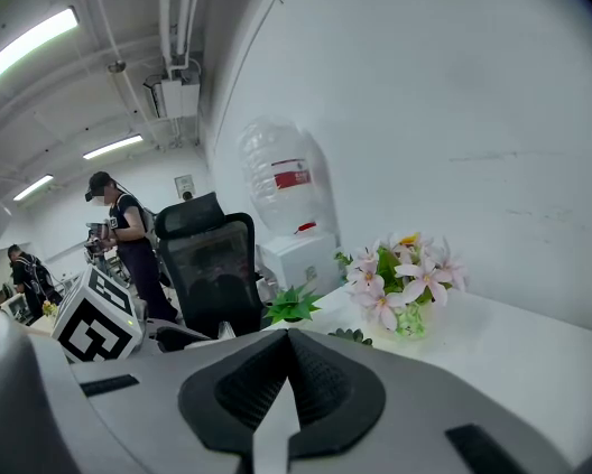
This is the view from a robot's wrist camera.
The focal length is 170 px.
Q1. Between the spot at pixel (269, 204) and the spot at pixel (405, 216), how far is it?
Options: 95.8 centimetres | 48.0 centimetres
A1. 48.0 centimetres

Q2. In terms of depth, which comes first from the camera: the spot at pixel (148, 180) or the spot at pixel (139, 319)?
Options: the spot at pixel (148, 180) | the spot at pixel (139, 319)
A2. the spot at pixel (139, 319)

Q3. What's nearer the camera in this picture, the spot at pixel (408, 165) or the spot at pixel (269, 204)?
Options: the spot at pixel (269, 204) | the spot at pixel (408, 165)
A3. the spot at pixel (408, 165)

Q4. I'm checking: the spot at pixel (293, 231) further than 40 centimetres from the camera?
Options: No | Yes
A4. Yes

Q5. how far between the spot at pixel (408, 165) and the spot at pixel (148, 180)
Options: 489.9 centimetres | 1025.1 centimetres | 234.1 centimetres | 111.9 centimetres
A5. 489.9 centimetres

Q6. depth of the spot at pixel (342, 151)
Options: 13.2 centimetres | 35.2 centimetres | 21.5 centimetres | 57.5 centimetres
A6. 57.5 centimetres

